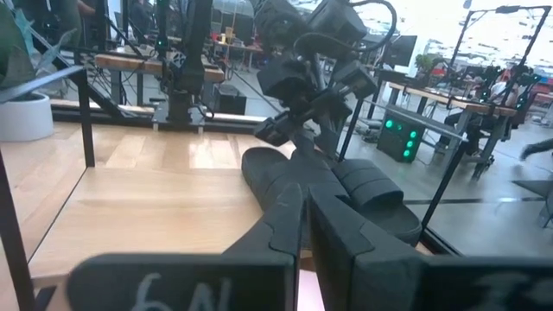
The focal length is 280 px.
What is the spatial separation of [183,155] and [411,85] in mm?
3441

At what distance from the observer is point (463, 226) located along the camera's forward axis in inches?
84.50

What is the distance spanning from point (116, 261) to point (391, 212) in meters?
0.364

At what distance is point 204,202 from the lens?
1.150 feet

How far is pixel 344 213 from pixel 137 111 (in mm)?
757

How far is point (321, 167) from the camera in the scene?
0.362 m

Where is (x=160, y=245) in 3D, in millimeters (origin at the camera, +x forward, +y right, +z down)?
(268, -111, 88)

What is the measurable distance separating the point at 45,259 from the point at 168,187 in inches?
5.99

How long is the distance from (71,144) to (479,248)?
2377mm

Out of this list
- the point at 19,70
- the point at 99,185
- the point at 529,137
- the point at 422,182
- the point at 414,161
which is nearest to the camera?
the point at 99,185

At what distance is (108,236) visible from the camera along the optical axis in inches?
10.54

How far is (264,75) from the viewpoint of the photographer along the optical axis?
378 mm

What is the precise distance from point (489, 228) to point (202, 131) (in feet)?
8.113

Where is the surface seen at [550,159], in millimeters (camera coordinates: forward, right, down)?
(3902, 3877, 76)

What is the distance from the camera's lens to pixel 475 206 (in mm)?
2501

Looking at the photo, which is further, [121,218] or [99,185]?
[99,185]

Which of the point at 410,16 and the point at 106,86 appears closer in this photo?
the point at 106,86

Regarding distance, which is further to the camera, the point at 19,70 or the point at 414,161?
the point at 414,161

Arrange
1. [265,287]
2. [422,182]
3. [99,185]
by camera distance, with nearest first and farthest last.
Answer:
[265,287]
[99,185]
[422,182]

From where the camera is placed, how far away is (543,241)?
7.095ft

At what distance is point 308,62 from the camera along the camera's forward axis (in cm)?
37.5

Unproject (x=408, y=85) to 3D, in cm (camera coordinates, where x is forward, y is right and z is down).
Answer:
(335.6, 159.9, -82.2)

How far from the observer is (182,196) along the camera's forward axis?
355 mm
